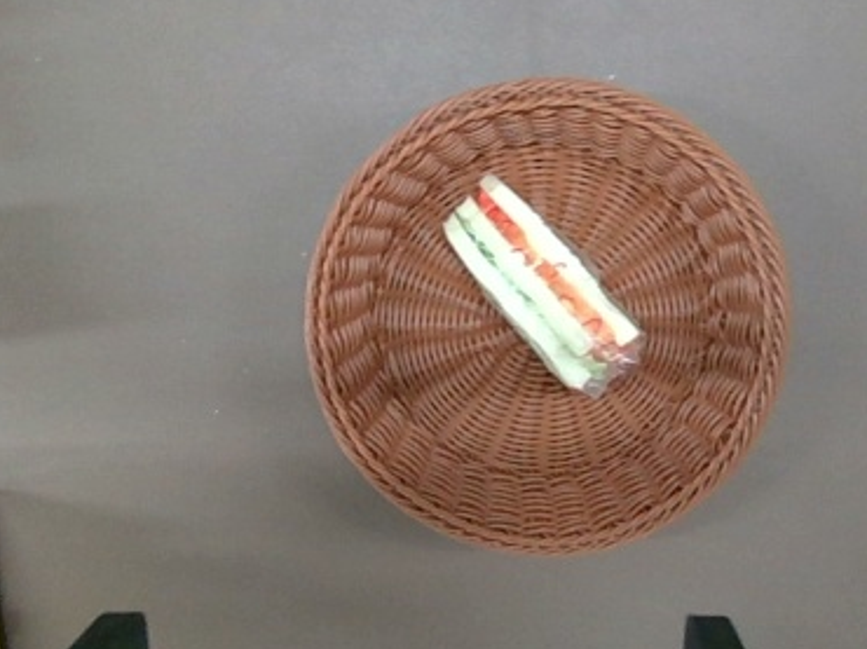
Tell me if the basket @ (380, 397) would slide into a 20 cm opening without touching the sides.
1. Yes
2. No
2
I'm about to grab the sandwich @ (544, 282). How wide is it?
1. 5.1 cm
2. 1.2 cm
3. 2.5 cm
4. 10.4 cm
1
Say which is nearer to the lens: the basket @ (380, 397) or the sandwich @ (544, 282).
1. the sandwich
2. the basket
1
